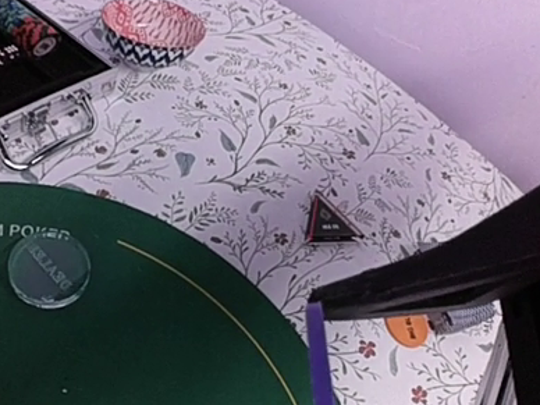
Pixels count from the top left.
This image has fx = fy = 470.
Checking: how far is the surface at (88, 56) from my camera right now, in centimeters? Round it. 45
Does the camera see the surface at (169, 86) at a greater distance than the surface at (341, 63)? True or false? False
Is the surface at (430, 185) nearer to the camera than the surface at (336, 28), or the other way round? surface at (430, 185)
